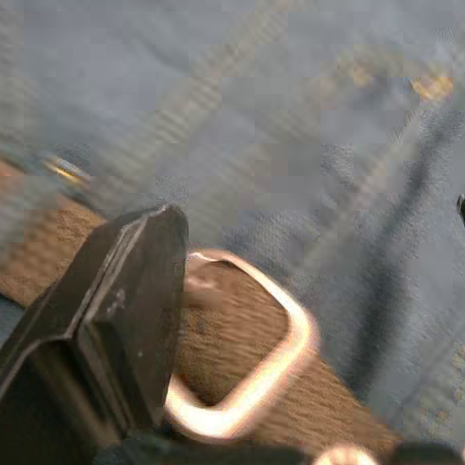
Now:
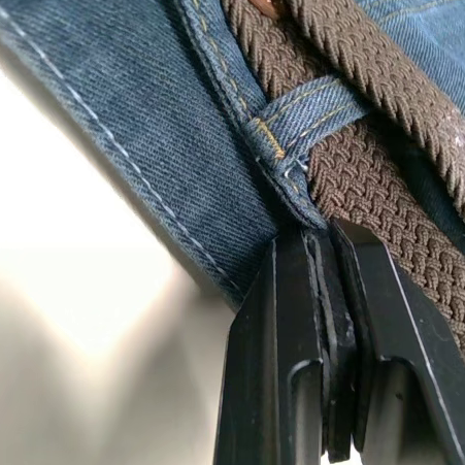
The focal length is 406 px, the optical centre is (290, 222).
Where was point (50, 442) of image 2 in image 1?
out of view
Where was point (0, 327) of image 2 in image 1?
out of view
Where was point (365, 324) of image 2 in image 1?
on the gripper
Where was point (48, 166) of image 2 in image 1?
out of view
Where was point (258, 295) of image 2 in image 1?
on the gripper
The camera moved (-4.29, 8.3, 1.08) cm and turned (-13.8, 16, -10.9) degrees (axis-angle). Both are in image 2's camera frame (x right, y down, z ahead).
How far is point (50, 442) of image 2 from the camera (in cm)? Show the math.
Same point in image 1: out of view, so can't triangulate
Depth ≈ 7.5 cm
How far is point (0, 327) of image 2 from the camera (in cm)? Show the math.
Same point in image 1: out of view, so can't triangulate
Depth ≈ 7.3 cm
